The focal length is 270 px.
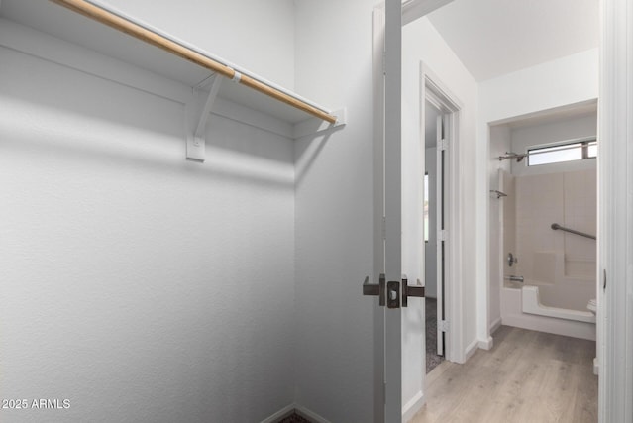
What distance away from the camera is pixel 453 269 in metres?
2.17

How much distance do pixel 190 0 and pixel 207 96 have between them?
0.44 metres

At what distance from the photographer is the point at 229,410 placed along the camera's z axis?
4.33 ft

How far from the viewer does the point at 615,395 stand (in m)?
0.85

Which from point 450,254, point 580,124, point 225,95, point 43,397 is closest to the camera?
point 43,397

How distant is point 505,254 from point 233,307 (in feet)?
11.3

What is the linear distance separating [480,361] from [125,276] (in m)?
2.56

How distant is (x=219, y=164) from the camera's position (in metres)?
1.33

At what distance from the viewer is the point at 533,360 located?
7.29 feet

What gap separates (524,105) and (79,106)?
306 centimetres

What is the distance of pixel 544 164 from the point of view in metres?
3.57

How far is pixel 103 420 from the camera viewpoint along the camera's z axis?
972 mm

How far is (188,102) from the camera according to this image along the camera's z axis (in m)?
1.21

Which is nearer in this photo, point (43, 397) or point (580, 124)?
point (43, 397)

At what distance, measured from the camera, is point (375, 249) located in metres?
1.31

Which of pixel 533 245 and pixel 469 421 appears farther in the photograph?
pixel 533 245

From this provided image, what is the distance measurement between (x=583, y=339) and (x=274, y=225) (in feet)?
10.5

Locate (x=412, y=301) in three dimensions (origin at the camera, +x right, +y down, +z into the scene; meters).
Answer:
(0.40, 0.38, 1.15)

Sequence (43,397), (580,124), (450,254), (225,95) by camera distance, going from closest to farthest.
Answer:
(43,397) → (225,95) → (450,254) → (580,124)

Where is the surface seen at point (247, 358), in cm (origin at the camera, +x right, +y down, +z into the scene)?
(-36, 75, 141)

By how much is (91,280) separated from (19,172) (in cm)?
40

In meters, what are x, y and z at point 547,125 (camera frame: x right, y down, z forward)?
(2.89, -1.08, 3.43)

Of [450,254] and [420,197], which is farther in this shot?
[450,254]
